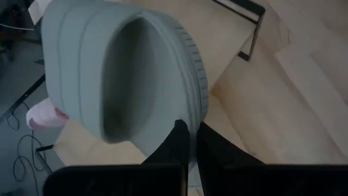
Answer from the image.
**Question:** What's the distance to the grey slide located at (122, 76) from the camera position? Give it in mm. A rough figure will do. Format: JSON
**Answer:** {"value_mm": 145}

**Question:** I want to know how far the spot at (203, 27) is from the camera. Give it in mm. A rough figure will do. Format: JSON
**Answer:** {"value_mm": 250}

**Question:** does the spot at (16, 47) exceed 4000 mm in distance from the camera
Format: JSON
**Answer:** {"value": false}

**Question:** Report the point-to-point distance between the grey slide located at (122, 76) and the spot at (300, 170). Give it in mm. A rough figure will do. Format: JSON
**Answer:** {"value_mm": 134}

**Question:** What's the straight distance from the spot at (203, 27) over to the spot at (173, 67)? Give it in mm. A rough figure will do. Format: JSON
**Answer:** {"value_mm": 171}

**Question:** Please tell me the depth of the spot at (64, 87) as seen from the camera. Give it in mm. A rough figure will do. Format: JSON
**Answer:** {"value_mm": 136}

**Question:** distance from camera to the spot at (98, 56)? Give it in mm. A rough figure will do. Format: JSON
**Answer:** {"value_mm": 112}

